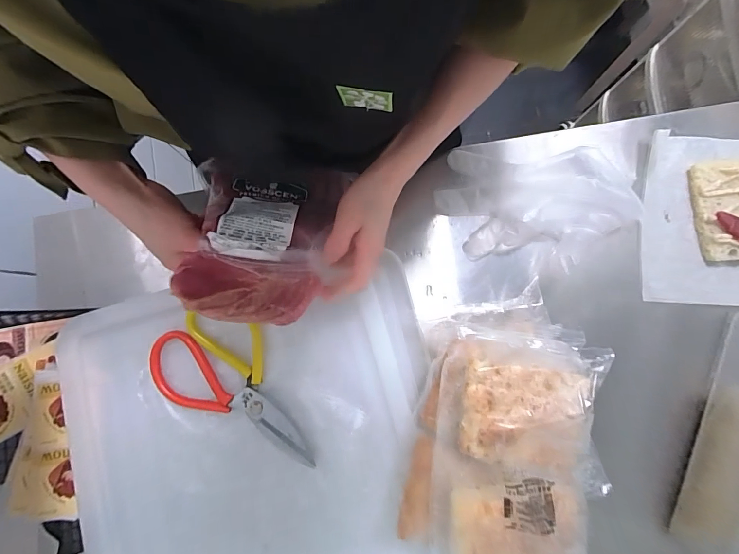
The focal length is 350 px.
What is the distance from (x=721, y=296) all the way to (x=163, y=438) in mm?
623

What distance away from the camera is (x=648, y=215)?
42.1cm

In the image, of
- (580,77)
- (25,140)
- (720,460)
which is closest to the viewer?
(25,140)

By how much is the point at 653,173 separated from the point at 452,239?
266 millimetres

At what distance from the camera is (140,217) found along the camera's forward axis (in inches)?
12.24

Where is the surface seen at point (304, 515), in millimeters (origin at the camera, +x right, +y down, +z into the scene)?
(-65, 240, 369)

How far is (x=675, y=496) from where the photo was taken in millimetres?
389

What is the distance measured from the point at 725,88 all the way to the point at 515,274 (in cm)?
67.6

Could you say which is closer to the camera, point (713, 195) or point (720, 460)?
point (720, 460)

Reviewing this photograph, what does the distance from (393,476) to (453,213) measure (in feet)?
0.97

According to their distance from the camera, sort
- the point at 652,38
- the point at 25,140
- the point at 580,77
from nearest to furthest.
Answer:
the point at 25,140 < the point at 652,38 < the point at 580,77

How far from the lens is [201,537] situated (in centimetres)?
36.7

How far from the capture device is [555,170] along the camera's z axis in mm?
429

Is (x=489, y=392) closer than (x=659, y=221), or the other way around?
(x=489, y=392)

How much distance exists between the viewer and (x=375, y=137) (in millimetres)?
292

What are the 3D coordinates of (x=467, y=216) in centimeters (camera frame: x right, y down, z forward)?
(11.9, -7.4, 42.4)

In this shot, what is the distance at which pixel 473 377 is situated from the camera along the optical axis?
31.0 cm

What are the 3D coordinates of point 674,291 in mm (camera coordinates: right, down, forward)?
(351, 16, 400)

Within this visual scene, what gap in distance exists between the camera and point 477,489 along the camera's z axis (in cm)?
30.0

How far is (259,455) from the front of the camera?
0.38 metres

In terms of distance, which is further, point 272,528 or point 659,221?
point 659,221

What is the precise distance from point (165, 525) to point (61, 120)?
0.38m

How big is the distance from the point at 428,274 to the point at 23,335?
458mm
